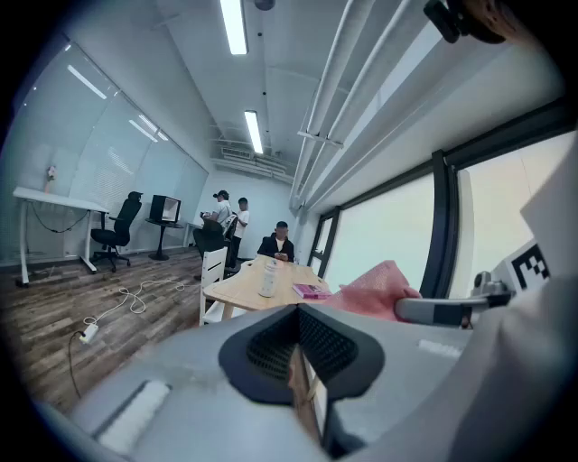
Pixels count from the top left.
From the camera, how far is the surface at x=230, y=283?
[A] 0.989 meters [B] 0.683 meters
B
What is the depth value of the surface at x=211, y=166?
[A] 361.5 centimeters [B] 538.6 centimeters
A
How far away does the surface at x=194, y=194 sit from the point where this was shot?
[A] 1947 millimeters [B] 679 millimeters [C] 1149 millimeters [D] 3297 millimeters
D
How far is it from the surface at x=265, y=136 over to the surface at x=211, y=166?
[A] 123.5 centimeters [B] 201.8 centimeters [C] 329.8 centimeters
B
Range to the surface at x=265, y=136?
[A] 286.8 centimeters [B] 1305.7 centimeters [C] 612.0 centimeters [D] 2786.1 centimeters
A
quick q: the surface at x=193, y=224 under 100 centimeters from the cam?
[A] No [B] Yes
A
